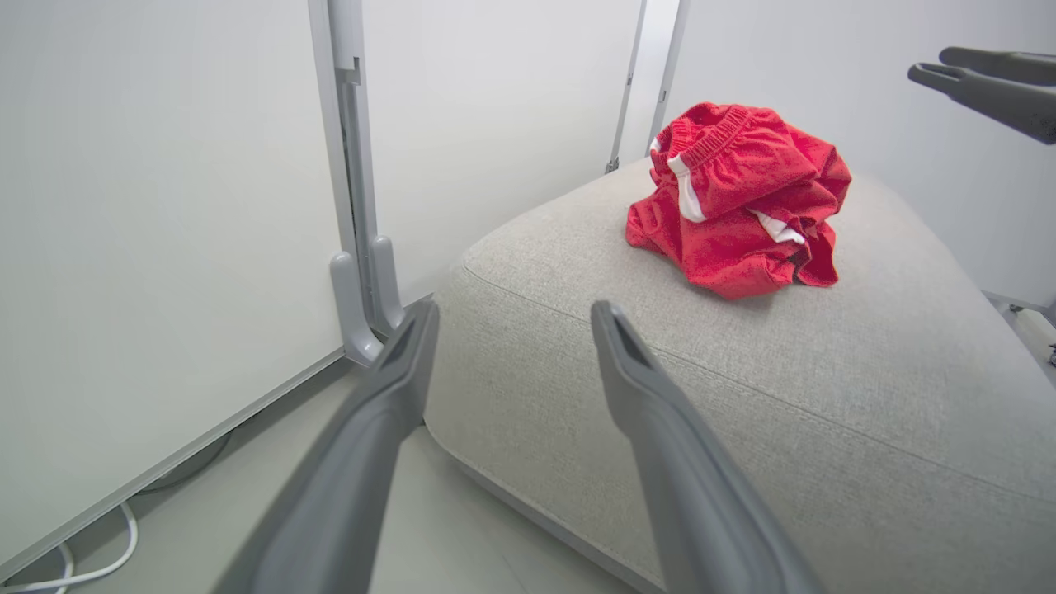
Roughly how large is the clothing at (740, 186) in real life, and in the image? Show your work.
True span ≈ 15.7 cm
Edge pixels: (725, 297), (752, 106)
Span in the image = √((752 − 725)² + (297 − 106)²) = 193 px
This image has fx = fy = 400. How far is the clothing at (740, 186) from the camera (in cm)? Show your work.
Depth = focal length × true span ÷ span in the image = 400 × 15.7 ÷ 193 = 32.5 cm
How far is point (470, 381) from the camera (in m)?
0.39
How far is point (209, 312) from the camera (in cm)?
46.0
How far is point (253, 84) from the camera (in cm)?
42.5
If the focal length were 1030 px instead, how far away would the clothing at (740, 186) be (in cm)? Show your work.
Depth = focal length × true span ÷ span in the image = 1030 × 15.7 ÷ 193 = 83.8 cm
